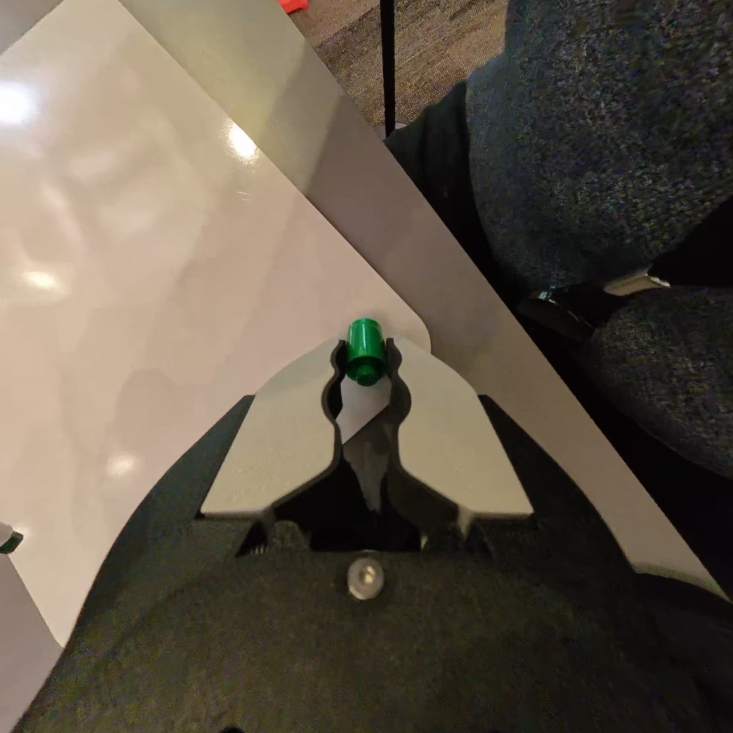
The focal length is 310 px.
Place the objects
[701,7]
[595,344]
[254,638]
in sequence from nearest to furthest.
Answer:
[254,638] → [701,7] → [595,344]

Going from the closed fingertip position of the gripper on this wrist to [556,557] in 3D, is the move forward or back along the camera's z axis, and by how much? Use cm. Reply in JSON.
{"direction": "back", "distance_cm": 8.8}

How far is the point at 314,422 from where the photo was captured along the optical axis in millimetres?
83

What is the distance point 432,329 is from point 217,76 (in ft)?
0.626

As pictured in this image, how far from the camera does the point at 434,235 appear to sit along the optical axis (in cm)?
15.3

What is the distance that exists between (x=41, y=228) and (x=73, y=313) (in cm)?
5.7

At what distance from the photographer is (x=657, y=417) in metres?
0.132

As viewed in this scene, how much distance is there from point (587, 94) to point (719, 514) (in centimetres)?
23.1

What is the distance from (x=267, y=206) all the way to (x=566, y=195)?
139mm

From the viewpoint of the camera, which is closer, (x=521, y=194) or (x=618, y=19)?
(x=618, y=19)

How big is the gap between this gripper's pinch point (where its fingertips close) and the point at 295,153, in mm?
113

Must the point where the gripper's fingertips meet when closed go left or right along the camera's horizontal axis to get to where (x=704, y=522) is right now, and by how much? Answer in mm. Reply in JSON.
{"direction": "right", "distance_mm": 198}

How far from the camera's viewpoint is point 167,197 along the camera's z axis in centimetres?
16.9

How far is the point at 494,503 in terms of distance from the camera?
6.4 cm

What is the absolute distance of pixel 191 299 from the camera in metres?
0.160

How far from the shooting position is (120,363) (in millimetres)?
160

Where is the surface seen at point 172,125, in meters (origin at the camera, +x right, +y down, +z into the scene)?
(-0.110, -0.136, 0.174)

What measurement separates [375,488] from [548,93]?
17.0 cm

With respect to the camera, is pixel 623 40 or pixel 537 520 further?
pixel 623 40

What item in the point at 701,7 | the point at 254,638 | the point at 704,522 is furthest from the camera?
the point at 704,522

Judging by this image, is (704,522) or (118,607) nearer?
(118,607)

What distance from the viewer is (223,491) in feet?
0.217

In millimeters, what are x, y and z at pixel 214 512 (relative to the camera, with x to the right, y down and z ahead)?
(-31, 30, 62)

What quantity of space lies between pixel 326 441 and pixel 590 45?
0.468 ft

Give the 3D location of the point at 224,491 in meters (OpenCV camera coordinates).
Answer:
(-0.031, 0.027, 0.066)

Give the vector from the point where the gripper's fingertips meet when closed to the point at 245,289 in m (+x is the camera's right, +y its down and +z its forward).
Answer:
(-0.063, -0.029, 0.015)

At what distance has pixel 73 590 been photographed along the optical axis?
147 millimetres
